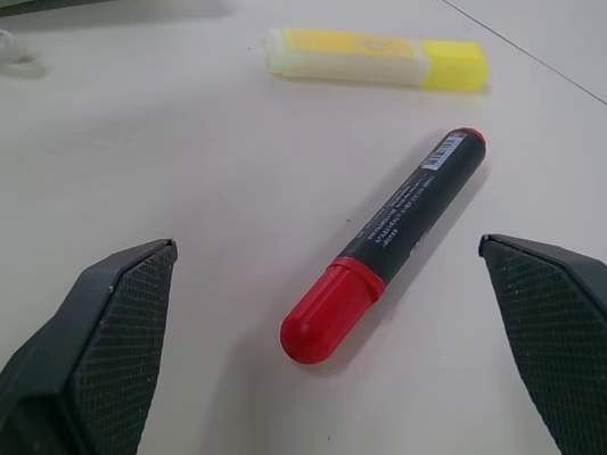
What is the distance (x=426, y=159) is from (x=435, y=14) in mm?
154

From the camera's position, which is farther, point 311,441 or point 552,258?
point 311,441

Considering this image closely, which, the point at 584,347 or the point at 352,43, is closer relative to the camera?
the point at 584,347

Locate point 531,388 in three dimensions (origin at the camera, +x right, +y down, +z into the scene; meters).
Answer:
(0.042, 0.030, 0.083)

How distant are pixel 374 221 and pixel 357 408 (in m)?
0.06

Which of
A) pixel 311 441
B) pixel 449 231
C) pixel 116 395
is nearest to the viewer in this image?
pixel 116 395

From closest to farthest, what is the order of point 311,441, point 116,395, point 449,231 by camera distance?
1. point 116,395
2. point 311,441
3. point 449,231

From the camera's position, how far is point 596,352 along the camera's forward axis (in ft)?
0.22

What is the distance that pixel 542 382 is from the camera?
8.0 cm

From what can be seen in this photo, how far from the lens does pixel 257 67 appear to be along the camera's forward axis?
0.20 metres

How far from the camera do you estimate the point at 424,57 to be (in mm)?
216

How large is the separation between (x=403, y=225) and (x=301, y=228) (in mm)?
33

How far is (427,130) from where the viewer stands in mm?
199

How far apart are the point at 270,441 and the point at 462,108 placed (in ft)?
0.57

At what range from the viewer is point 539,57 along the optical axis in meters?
0.27

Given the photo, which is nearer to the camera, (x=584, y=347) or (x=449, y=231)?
(x=584, y=347)

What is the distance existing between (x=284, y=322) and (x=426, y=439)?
0.05 meters

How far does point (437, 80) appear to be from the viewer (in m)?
0.22

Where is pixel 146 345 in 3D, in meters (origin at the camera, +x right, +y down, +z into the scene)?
(-0.028, 0.021, 0.080)

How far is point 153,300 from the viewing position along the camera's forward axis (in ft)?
0.28

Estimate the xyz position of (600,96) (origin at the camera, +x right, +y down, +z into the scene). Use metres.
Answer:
(0.167, -0.074, 0.257)

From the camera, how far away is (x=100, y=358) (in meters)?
0.06
